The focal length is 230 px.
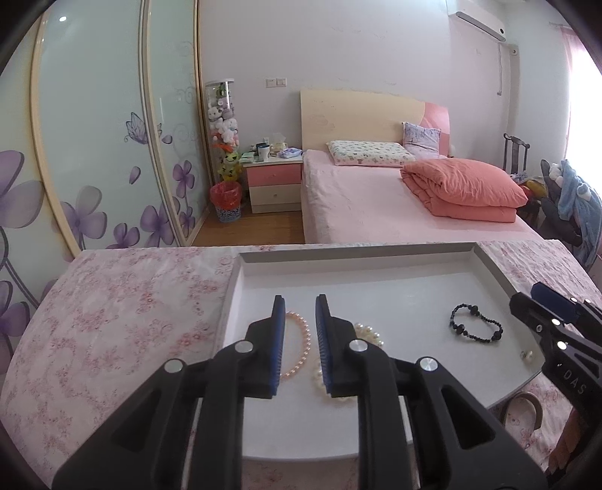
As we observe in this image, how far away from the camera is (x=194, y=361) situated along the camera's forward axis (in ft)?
0.596

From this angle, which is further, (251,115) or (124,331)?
(251,115)

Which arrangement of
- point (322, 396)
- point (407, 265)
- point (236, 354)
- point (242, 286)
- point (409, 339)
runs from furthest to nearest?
point (407, 265) > point (242, 286) > point (409, 339) > point (322, 396) > point (236, 354)

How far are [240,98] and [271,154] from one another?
62.4 cm

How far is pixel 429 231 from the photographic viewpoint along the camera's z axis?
92.2cm

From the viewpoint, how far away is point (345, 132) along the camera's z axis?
1859 millimetres

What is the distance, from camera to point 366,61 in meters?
1.522

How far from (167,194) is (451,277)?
152.4 cm

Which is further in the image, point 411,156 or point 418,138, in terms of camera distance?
point 418,138

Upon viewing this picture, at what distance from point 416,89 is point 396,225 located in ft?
5.645

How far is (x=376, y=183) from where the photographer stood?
4.387ft

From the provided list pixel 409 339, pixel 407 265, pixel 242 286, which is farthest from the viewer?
pixel 407 265

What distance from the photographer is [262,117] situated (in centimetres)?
181.8

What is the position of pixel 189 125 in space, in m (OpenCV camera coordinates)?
(-0.891, -0.967, 1.526)

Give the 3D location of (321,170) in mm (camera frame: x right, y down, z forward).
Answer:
(146, -515, 1522)

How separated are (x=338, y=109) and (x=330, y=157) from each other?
487 millimetres

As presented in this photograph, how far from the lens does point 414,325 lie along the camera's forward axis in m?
0.207

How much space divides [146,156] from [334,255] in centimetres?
132.9

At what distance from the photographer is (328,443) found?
0.124 metres

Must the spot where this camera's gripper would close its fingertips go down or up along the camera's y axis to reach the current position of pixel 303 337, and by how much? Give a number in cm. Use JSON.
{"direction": "down", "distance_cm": 5.1}

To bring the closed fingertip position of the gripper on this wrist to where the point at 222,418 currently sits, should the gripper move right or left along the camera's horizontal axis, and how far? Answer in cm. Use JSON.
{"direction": "left", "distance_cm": 2.0}

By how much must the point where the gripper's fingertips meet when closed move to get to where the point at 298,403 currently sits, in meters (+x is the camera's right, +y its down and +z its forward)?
(-0.001, 0.090, 0.023)

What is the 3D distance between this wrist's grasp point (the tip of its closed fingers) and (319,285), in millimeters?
132

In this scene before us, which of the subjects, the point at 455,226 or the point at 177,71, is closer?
the point at 455,226

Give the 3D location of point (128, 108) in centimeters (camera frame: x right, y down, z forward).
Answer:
(-90.7, -72.3, 79.9)

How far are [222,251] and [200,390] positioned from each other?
27.5 centimetres

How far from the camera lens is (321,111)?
1.750m
